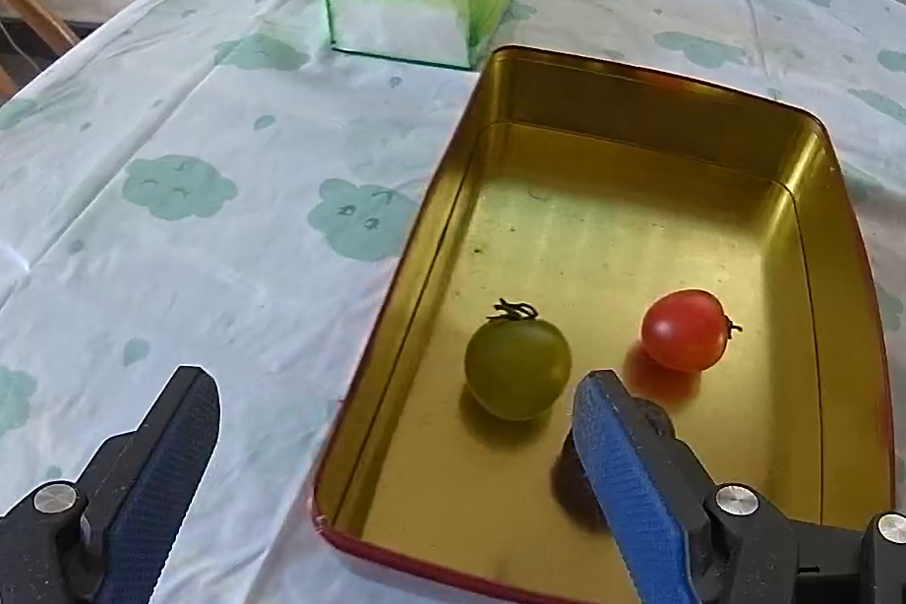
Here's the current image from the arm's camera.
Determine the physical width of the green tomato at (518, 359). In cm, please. 3.6 cm or so.
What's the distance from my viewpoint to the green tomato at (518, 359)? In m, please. The camera is 0.193 m from the green tomato at (518, 359).
